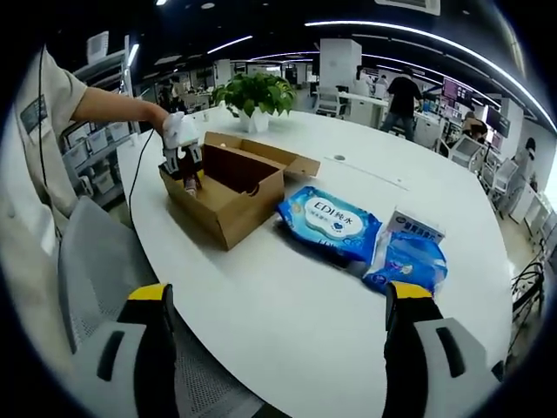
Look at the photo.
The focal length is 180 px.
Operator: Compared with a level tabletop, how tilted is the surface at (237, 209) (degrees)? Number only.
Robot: 89
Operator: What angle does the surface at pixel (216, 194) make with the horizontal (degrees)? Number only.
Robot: 0
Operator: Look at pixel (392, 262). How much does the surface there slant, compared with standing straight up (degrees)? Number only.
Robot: 56
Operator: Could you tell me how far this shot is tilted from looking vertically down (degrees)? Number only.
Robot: 49
